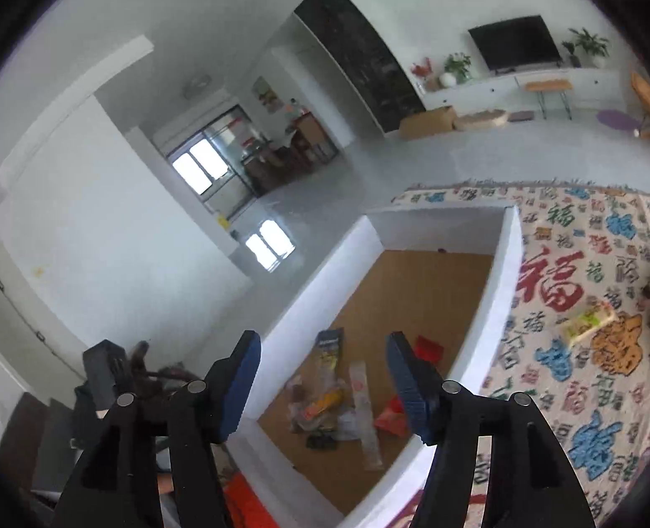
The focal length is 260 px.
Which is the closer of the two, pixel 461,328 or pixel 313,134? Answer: Pixel 461,328
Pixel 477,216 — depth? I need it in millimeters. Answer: ~335 millimetres
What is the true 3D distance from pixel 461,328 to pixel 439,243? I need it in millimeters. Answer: ~173 millimetres
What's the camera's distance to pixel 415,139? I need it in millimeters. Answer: ~2530 millimetres
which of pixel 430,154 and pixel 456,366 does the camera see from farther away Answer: Pixel 430,154
